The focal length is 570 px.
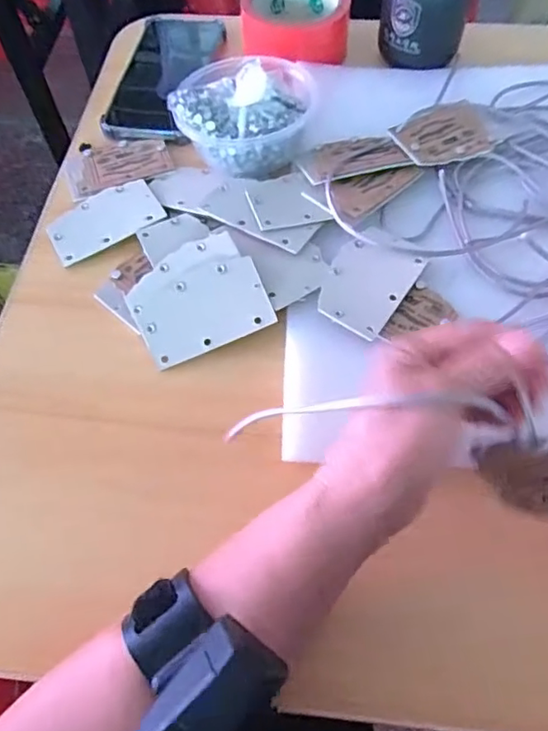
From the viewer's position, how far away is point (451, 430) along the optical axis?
264mm

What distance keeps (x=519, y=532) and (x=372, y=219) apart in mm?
230

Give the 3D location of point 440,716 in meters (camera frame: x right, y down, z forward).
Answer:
(0.083, 0.175, 0.285)

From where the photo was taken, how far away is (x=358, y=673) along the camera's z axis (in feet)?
0.965

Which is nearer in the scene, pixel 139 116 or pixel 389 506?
pixel 389 506

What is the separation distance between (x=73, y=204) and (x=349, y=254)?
0.221 metres

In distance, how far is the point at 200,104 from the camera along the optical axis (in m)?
0.422

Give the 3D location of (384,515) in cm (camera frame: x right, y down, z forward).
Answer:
(5.0, 6.7, 25.7)

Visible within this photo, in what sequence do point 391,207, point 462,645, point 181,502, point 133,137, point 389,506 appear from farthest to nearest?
point 133,137, point 391,207, point 181,502, point 462,645, point 389,506

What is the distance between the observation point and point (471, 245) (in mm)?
401

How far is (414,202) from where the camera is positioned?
420 millimetres

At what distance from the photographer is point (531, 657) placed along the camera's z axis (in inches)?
11.22

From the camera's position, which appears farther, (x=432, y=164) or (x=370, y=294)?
(x=432, y=164)

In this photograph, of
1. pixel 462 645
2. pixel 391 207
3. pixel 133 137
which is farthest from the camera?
pixel 133 137

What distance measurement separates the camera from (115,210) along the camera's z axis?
0.439 m

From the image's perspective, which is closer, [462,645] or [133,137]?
[462,645]

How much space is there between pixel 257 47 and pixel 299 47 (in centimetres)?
3.7

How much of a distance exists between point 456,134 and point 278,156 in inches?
5.45

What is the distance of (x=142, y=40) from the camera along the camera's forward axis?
21.50 inches

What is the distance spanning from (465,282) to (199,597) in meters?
0.266

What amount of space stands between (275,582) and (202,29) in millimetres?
524

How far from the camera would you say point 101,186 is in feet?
1.500

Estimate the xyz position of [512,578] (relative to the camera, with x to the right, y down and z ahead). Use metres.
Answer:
(0.125, 0.112, 0.300)
